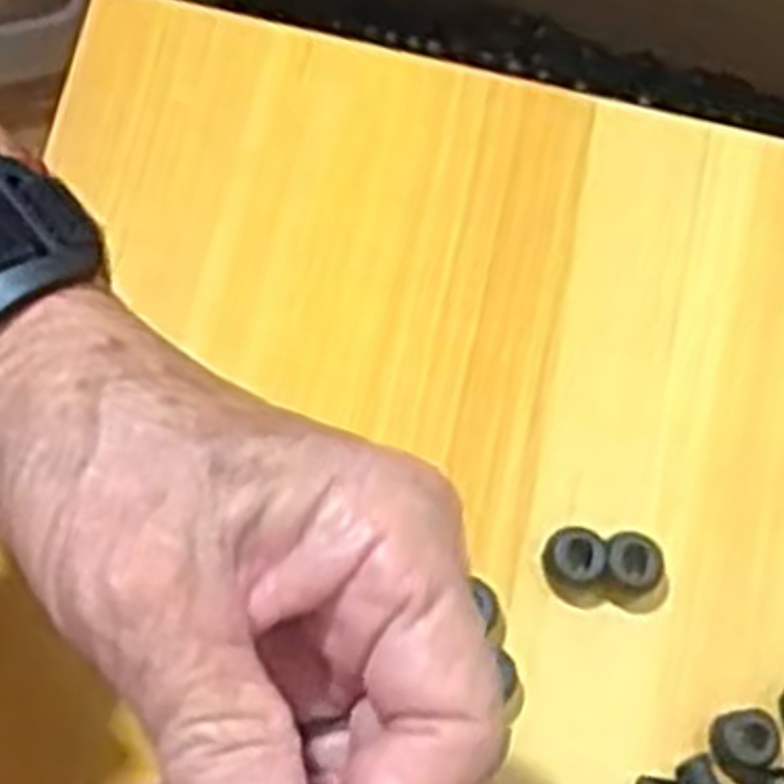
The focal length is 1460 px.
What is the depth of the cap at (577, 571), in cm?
39.6
